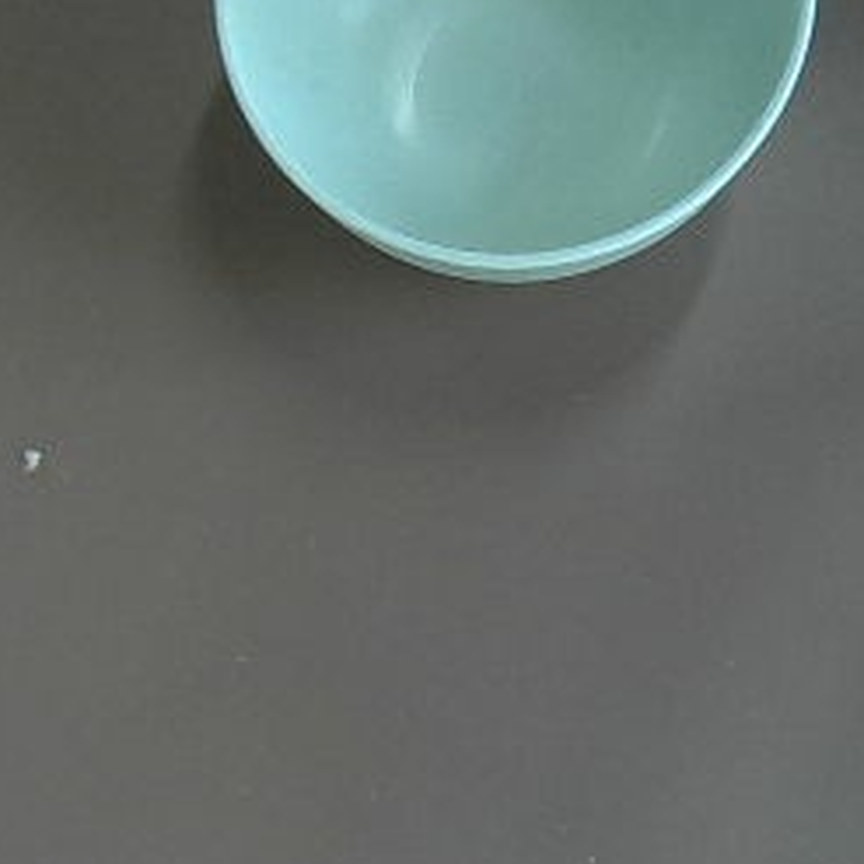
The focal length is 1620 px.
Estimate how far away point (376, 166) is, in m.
0.40
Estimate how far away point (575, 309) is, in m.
0.41
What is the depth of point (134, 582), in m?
0.41
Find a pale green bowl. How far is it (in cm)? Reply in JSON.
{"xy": [508, 40], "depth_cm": 40.6}
